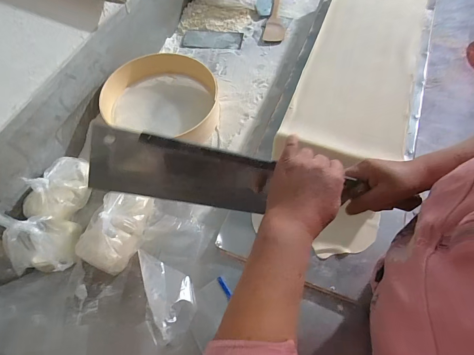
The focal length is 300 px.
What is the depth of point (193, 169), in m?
0.38
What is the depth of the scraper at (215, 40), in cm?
99.0
